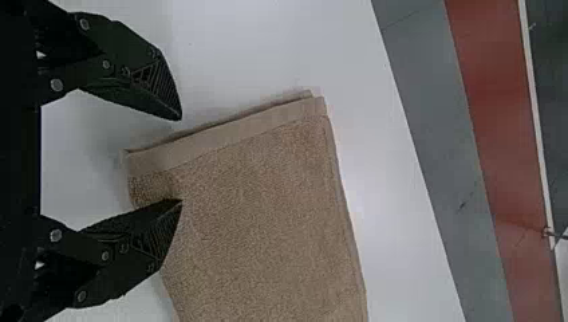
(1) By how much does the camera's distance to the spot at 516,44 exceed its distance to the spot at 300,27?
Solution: 1.82 meters
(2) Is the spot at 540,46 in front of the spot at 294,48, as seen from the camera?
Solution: No
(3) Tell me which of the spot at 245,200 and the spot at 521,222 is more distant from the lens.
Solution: The spot at 521,222
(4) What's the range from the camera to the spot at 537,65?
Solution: 2.28 meters
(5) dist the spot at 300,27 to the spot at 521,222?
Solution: 2.98 meters
